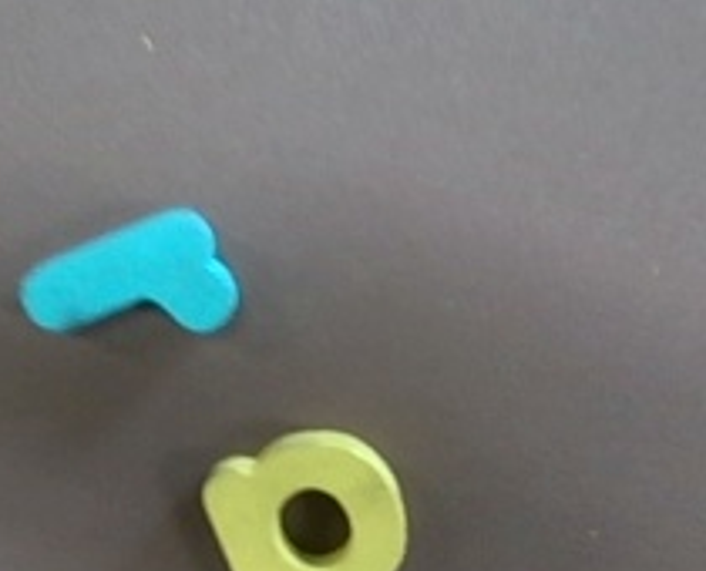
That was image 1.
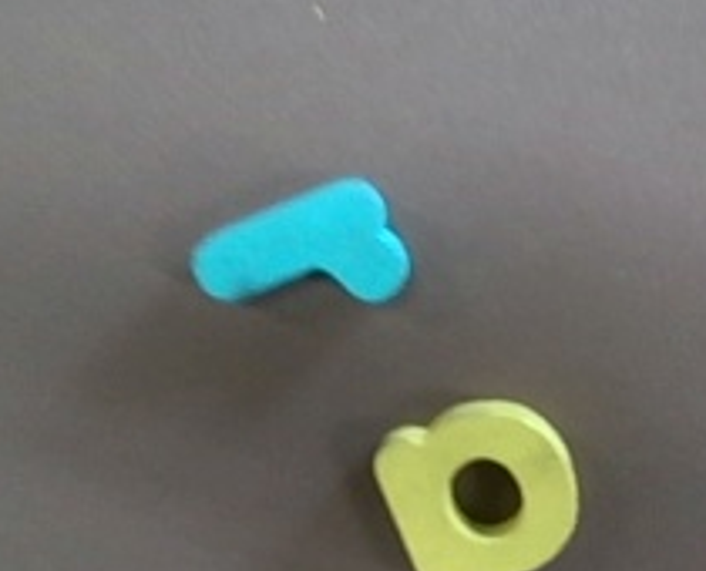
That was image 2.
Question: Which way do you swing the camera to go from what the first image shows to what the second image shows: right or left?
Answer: left

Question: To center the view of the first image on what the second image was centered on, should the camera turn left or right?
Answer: left

